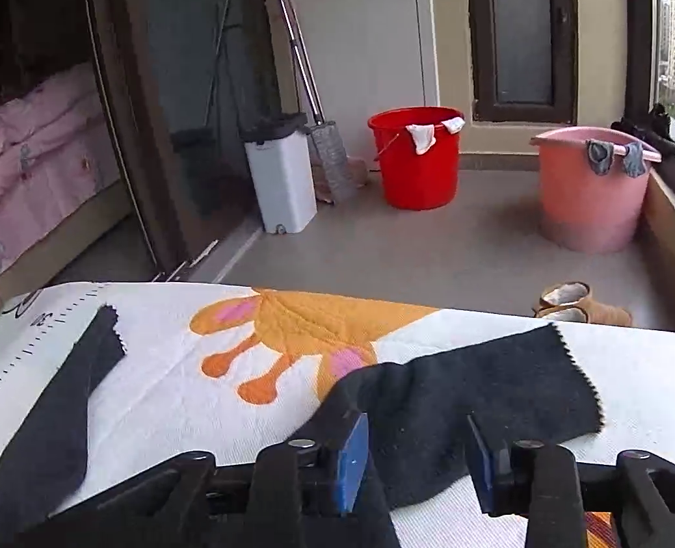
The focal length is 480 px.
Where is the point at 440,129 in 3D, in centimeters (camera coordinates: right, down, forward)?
(33.2, -48.9, 154.8)

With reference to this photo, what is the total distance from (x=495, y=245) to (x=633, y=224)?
1.458 feet

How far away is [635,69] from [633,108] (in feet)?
0.534

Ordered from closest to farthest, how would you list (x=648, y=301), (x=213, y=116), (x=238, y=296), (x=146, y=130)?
(x=238, y=296) < (x=648, y=301) < (x=146, y=130) < (x=213, y=116)

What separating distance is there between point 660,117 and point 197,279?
5.445 ft

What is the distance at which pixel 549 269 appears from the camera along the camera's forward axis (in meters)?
1.292

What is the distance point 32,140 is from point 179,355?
5.053 feet

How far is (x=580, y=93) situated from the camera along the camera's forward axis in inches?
66.93

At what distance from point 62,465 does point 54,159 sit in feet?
5.503

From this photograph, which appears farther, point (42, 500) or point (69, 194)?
point (69, 194)

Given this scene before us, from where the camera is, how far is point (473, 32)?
5.704ft

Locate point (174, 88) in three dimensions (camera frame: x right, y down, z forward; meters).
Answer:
(-0.680, -0.753, 1.795)

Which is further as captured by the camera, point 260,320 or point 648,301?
point 648,301

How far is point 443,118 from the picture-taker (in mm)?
1715

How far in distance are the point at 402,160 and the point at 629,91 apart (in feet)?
3.268

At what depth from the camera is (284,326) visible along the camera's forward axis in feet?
1.199

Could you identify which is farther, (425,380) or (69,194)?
(69,194)

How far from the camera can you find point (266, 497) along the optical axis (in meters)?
0.073

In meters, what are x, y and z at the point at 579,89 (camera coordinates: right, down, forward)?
(0.947, -0.775, 1.692)

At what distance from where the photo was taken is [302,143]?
1684mm

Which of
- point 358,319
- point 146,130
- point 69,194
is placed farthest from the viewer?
point 69,194

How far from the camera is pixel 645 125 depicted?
56.12 inches

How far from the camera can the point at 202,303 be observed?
0.413 metres
